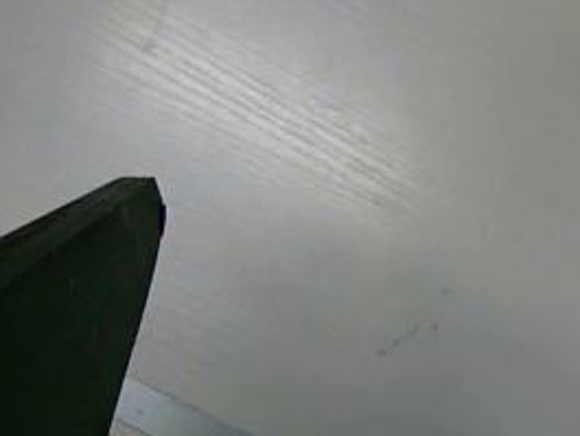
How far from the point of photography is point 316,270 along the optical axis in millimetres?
374

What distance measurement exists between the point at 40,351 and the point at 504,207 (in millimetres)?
286

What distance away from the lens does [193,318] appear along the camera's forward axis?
0.38 metres

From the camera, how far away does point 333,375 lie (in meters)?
0.37

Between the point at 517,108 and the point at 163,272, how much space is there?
0.551 feet

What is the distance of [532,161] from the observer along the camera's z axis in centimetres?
36.9

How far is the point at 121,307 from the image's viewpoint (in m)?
0.14

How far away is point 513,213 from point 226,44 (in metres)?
0.14

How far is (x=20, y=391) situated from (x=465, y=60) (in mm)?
298

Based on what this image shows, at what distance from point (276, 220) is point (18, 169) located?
110mm

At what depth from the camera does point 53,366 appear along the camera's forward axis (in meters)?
0.12

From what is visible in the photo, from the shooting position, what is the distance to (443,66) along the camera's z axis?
1.220 feet

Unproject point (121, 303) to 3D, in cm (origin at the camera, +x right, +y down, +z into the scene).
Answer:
(-2.6, 1.3, 14.2)

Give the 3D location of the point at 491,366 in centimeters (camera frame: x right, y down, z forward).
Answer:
(8.7, 6.4, 37.1)

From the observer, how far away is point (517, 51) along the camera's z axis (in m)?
0.37

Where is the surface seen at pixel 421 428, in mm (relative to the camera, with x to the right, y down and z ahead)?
(56, 88, 372)

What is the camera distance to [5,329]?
0.340ft

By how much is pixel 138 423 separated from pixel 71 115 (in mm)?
132
